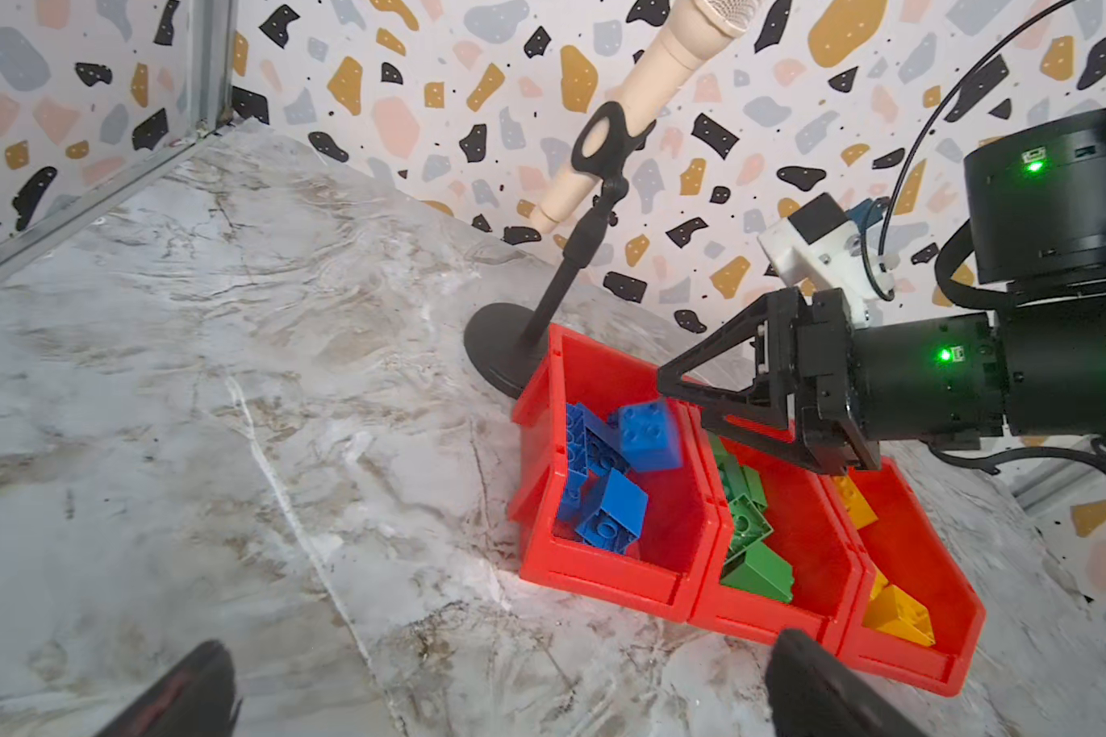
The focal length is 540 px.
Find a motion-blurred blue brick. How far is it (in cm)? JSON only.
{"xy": [648, 433], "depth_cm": 41.0}
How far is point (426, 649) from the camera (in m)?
0.308
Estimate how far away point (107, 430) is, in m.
0.319
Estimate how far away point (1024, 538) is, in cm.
68.9
